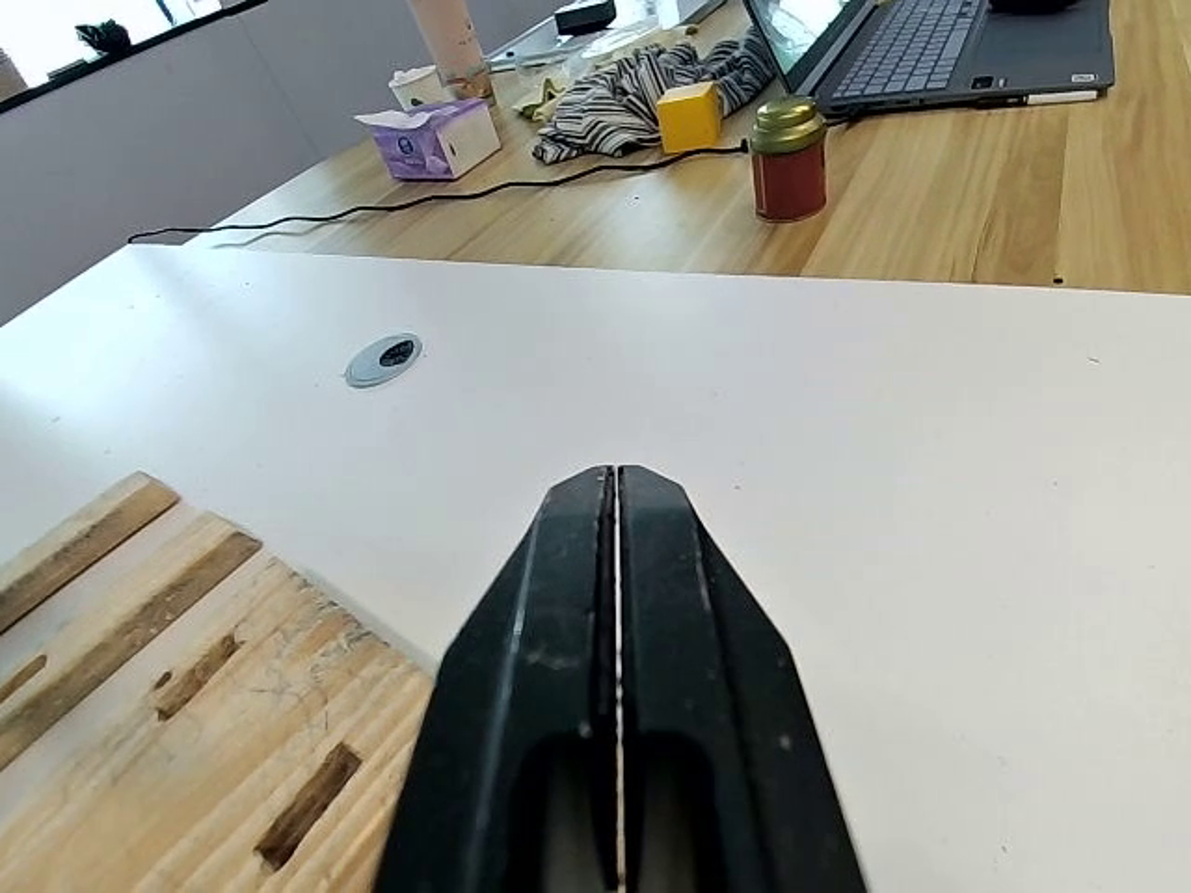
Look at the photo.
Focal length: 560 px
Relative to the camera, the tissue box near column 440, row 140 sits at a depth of 26.1 inches.
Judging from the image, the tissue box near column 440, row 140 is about 6.0 inches long.
